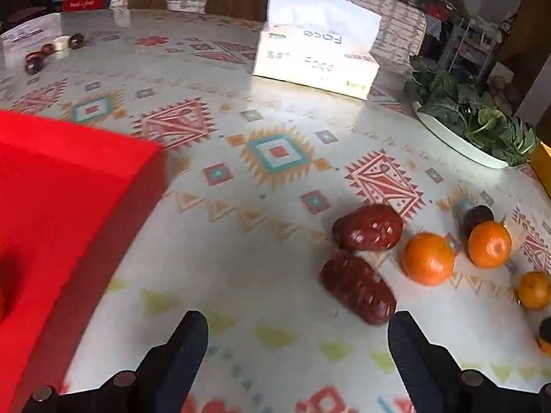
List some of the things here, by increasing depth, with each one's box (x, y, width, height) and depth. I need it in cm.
- dark red date: [320, 252, 76, 73]; 15.1 cm
- dark red date: [332, 204, 71, 47]; 17.6 cm
- small dark round fruit: [462, 205, 33, 34]; 22.2 cm
- small dark round fruit: [68, 33, 17, 17]; 30.0 cm
- tissue box: [253, 25, 126, 75]; 30.6 cm
- green leafy vegetable: [405, 56, 133, 110]; 32.3 cm
- white plate: [414, 104, 94, 65]; 32.6 cm

